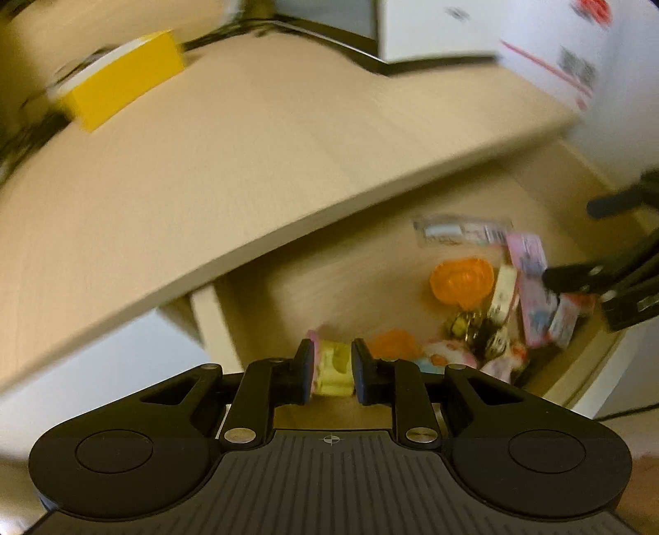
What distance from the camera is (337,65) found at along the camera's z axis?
291mm

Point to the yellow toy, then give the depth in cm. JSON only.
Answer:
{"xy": [333, 364], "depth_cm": 21.1}

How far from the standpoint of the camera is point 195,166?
0.207 m

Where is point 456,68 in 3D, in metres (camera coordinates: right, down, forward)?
(0.145, -0.236, 0.280)

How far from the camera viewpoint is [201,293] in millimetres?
182

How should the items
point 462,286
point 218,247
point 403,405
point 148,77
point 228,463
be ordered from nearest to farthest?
point 228,463 < point 403,405 < point 218,247 < point 462,286 < point 148,77

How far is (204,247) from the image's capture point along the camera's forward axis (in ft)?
0.543

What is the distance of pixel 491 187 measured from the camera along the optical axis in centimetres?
33.4

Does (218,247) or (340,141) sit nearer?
(218,247)

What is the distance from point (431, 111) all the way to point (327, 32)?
197 mm

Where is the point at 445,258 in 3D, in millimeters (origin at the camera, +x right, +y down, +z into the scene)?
(111, -12, 287)

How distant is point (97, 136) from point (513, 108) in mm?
478

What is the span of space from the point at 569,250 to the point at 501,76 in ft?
0.730

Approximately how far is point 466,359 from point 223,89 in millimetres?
354

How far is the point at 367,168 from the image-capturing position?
0.620 ft

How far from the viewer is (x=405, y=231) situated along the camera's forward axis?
308 mm

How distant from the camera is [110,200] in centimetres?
20.1

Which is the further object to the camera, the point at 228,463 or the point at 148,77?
the point at 148,77
